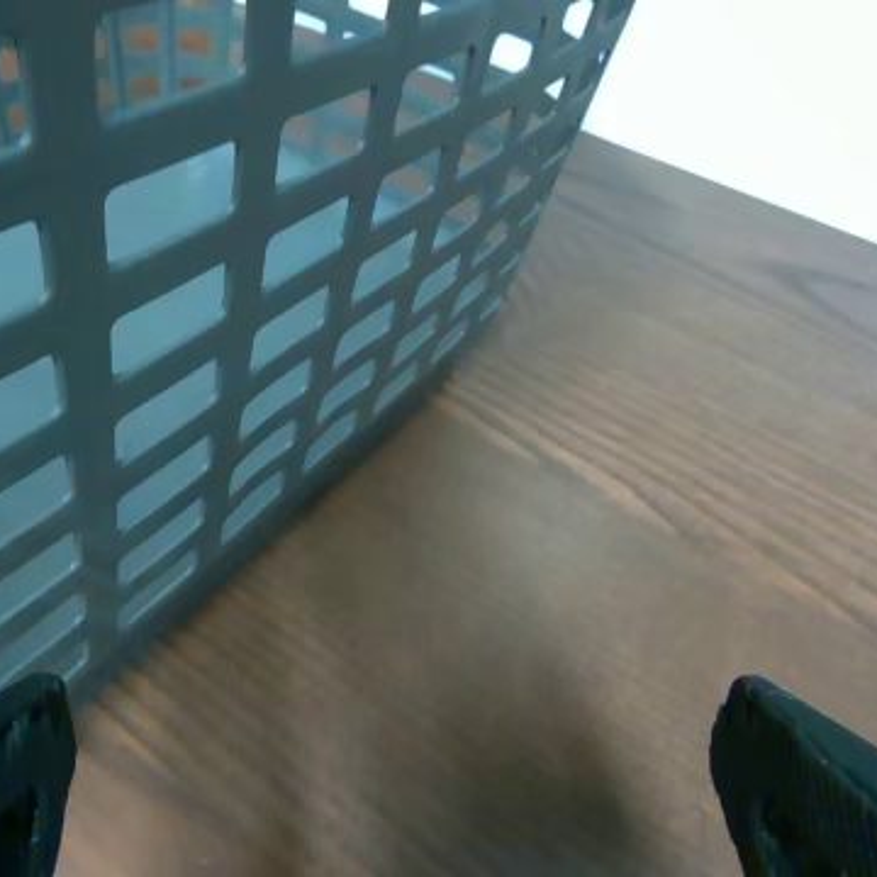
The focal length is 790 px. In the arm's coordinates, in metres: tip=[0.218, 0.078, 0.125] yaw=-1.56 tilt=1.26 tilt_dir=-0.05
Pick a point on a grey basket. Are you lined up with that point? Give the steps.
Grey basket: pixel (66, 257)
Going straight down, the gripper lands: below the image
Error right in the image ≈ -0.048 m
Error up in the image ≈ 0.050 m
Image right, in the arm's axes = (cos(yaw), sin(yaw)) = (cos(-1.56), sin(-1.56)) = (0.011, -1.000)
Image up, in the arm's axes = (-sin(yaw), cos(yaw)) = (1.000, 0.011)
Move = error right · image right + error up · image up = -0.048 · (0.011, -1.000) + 0.050 · (1.000, 0.011) = (0.049, 0.049) m
Target = tip + move = (0.218, 0.078) + (0.049, 0.049) = (0.267, 0.127) m
Length of the move = √(0.049² + 0.049²) = 0.069 m
Lined up (within 0.02 m)? 0.069 ≥ 0.02, so no
